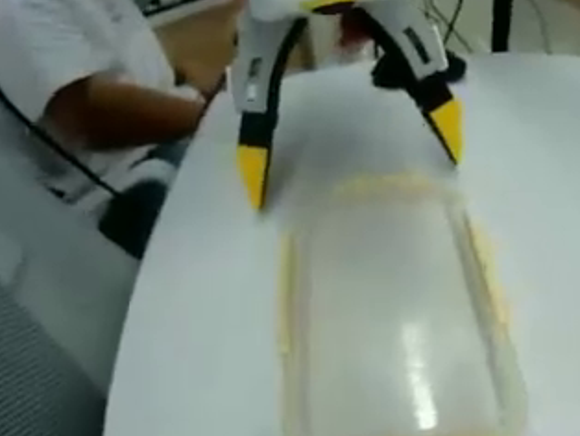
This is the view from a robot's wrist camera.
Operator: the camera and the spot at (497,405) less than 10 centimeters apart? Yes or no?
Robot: No
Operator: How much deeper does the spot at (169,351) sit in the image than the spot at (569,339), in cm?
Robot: 6.7
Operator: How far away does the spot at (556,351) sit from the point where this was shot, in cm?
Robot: 15.1
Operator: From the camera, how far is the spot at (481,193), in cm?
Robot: 24.6
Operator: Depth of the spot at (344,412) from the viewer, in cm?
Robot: 16.4
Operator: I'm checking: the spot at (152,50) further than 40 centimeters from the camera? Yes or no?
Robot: Yes
